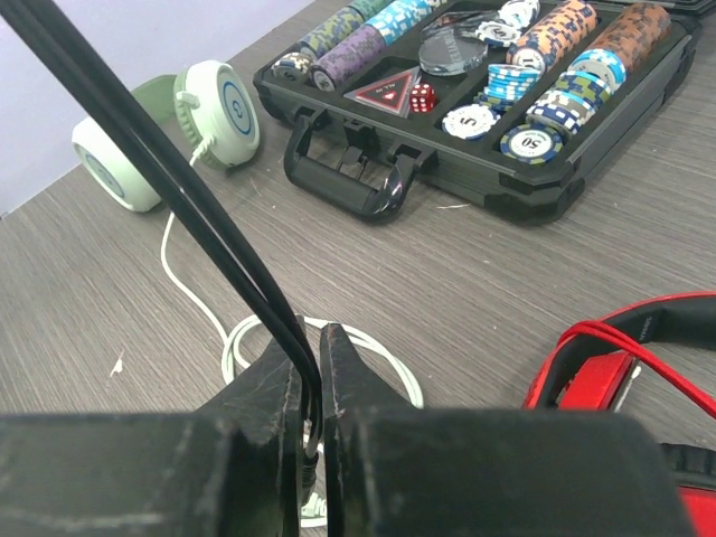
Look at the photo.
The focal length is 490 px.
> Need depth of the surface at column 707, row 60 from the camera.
42.9 cm
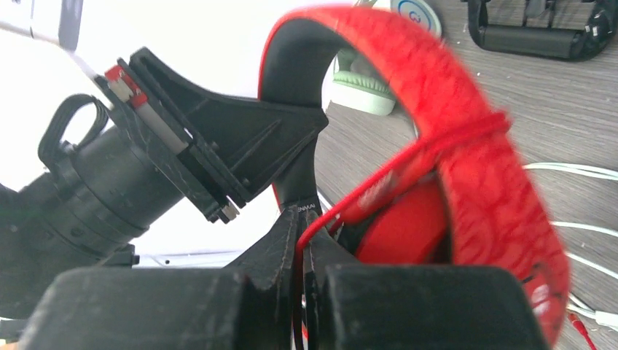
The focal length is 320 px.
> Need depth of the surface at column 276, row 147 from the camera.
19.9 cm
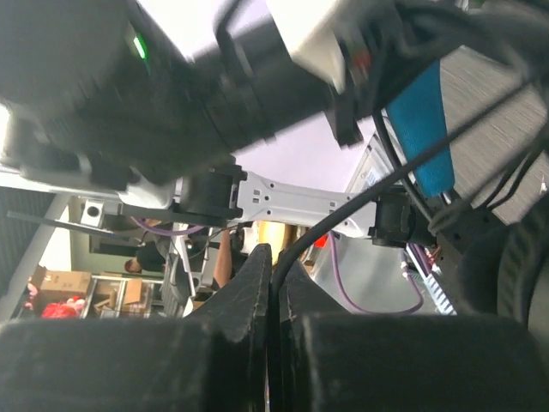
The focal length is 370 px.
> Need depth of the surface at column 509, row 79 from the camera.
50.4 cm
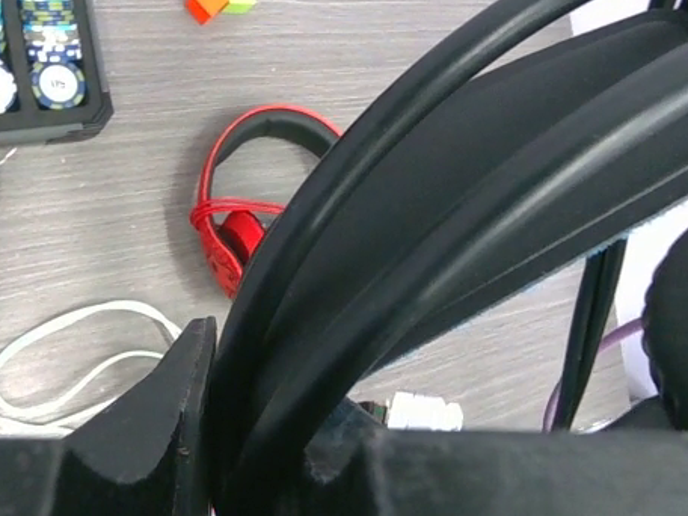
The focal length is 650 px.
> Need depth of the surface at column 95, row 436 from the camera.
7.4 cm
